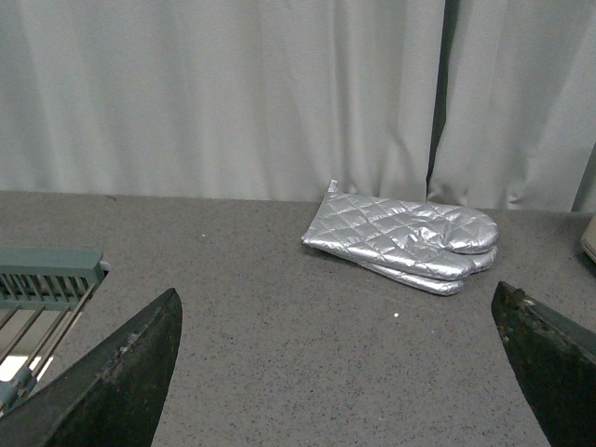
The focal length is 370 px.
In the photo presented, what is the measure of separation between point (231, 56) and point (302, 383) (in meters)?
0.444

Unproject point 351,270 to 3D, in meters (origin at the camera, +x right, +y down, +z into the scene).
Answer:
(0.073, 0.056, 0.506)

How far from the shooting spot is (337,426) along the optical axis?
0.329m

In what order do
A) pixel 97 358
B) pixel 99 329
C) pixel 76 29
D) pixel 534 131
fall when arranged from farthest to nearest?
1. pixel 534 131
2. pixel 76 29
3. pixel 99 329
4. pixel 97 358

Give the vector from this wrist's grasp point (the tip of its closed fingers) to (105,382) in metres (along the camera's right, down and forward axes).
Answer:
(-0.045, 0.009, -0.036)

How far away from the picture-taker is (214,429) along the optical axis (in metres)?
0.323

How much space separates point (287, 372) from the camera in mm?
372

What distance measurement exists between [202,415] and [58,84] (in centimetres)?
53.0

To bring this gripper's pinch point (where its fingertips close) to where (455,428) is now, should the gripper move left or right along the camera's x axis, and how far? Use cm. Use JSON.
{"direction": "right", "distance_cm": 13.1}

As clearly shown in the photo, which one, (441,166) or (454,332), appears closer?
(454,332)

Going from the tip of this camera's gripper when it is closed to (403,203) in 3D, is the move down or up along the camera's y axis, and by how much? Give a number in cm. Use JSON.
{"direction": "up", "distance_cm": 5.8}

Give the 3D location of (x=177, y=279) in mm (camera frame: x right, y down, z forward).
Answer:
(-156, 66, 481)

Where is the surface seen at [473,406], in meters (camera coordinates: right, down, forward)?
(0.166, 0.168, 0.348)

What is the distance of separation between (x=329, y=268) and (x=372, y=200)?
14.5 cm

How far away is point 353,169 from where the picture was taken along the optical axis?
0.618m

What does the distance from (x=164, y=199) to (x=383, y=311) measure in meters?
0.418

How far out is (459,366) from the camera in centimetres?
38.5

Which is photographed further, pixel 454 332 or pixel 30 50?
pixel 30 50

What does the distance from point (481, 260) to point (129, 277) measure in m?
0.465

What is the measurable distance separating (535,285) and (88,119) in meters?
0.709

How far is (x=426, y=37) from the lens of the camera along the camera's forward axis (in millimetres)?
493

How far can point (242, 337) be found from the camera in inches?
15.97

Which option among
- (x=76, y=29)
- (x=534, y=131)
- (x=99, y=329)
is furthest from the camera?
(x=534, y=131)

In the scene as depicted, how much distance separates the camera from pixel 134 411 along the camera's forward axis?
7.5 cm

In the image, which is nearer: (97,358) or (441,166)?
(97,358)

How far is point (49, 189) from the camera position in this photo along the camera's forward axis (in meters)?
0.666

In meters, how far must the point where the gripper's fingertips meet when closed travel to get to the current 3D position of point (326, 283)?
0.386
